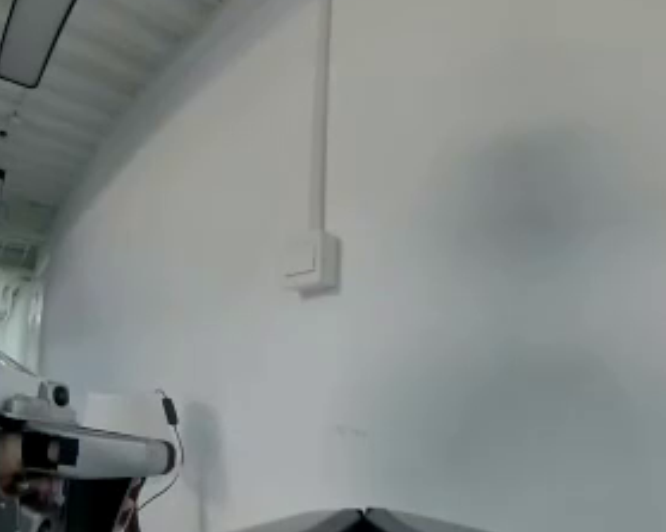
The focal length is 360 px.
Operator: How far back from the lens is pixel (328, 20)?
[A] 1.359m
[B] 4.026m
[C] 0.789m
[D] 2.339m
Robot: C
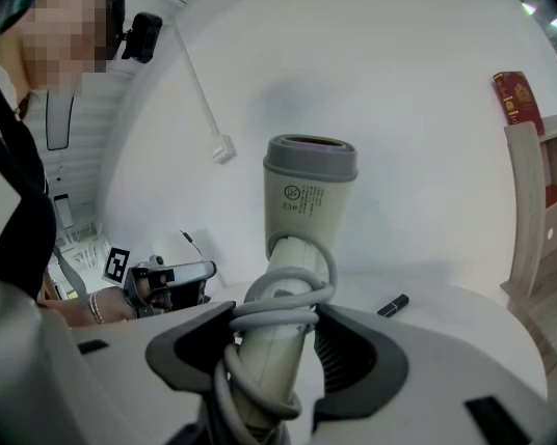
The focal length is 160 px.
Operator: How far back from the lens is pixel (409, 197)?
[A] 0.627m
[B] 0.391m
[C] 1.005m
Robot: B
